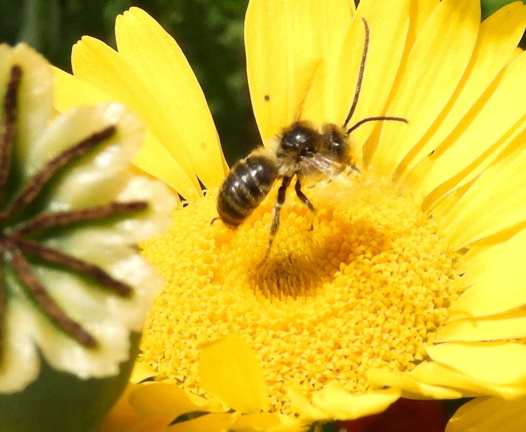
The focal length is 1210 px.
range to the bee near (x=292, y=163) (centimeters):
7
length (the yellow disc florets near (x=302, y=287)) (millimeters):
16
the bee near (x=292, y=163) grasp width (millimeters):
4
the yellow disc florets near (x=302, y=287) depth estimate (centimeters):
7
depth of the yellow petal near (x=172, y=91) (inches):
3
